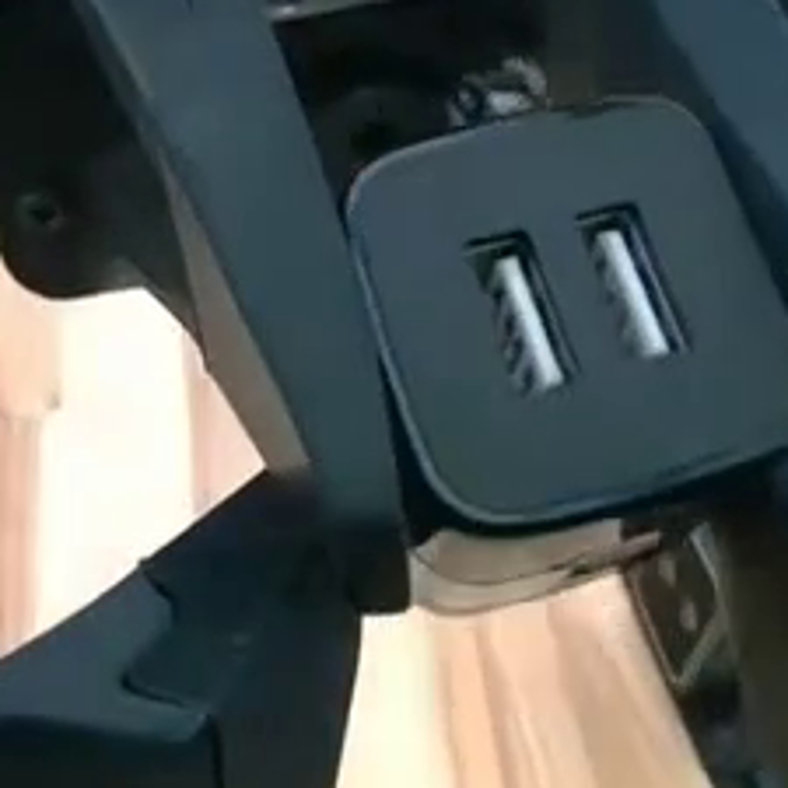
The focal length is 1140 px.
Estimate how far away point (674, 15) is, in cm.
9.4
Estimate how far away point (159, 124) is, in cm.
8.3
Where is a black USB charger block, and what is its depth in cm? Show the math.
Location: (576, 351)
Endpoints: (521, 117), (639, 502)
Size in pixels = √((639 - 521)² + (502 - 117)²) = 403 px
True size ≈ 3.0 cm
Distance = focal length · true size / size in pixels = 1140 · 3.0 / 403 = 8.5 cm
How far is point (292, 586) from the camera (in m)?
0.074
